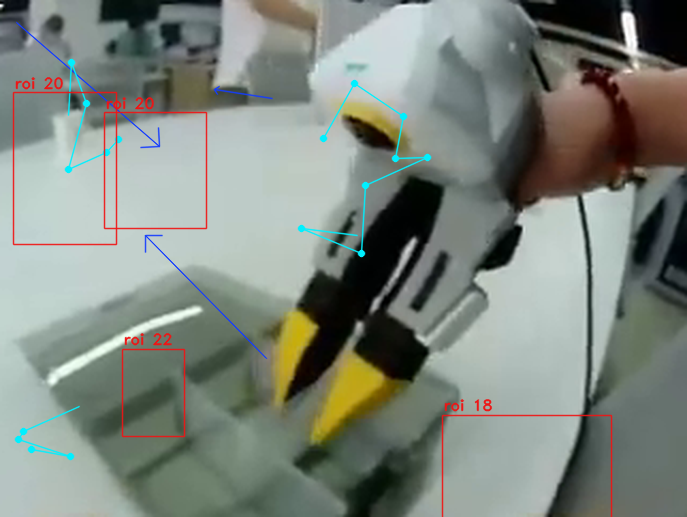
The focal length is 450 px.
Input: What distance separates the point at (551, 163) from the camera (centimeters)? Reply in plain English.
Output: Close to 18.7 cm.
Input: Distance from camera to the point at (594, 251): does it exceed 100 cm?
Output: No
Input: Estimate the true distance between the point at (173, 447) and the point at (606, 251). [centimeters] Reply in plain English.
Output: Around 71.3 cm.
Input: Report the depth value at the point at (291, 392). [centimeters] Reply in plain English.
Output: Maybe 21.5 cm.
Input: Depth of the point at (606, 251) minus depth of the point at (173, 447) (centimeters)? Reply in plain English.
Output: I'd say 44.8 cm.
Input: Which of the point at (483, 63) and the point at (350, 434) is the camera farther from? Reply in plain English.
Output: The point at (350, 434), I'd say.
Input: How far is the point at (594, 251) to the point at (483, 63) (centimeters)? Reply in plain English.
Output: roughly 63.4 cm
